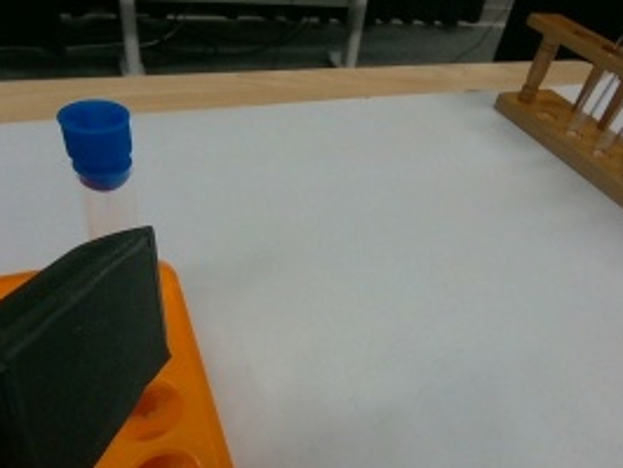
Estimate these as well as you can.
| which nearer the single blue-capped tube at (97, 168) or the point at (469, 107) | the single blue-capped tube at (97, 168) |
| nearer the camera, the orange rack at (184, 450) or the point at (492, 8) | the orange rack at (184, 450) |
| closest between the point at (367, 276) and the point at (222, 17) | the point at (367, 276) |
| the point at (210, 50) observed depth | 192 cm |
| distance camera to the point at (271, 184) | 32 cm |
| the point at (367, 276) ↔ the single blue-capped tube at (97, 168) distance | 16 cm |
